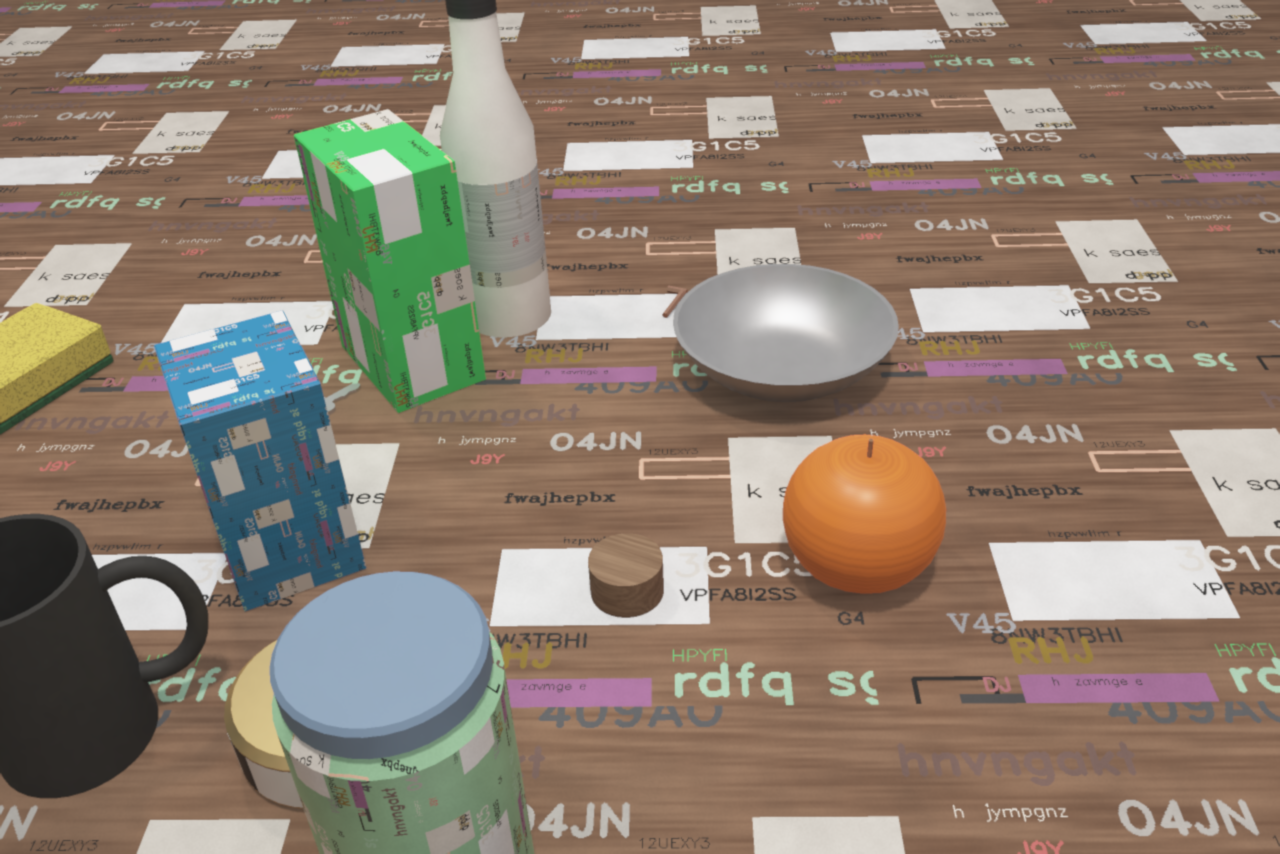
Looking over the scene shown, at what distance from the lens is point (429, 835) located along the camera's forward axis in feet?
1.331

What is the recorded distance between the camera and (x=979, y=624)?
0.591 metres

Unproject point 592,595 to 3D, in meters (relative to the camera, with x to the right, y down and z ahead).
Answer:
(-0.025, 0.087, 0.609)

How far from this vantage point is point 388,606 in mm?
416

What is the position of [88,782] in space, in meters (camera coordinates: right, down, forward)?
(-0.247, 0.159, 0.529)

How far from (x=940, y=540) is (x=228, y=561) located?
0.357m

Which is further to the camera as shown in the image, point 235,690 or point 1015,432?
point 1015,432

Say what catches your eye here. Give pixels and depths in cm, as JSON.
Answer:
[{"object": "bowl", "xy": [785, 330], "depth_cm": 79.9}, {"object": "hex key", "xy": [675, 300], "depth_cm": 83.6}]

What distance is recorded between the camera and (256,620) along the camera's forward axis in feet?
2.005

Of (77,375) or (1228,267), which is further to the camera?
(1228,267)

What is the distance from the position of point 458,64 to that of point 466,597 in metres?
0.412

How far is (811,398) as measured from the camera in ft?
2.351

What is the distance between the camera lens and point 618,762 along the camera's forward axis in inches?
20.99

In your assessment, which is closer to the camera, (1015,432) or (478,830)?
(478,830)

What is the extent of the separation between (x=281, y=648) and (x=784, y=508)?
0.918ft

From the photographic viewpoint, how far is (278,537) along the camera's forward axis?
0.600m

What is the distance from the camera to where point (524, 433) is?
0.728 meters

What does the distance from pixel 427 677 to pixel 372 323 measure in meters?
0.374
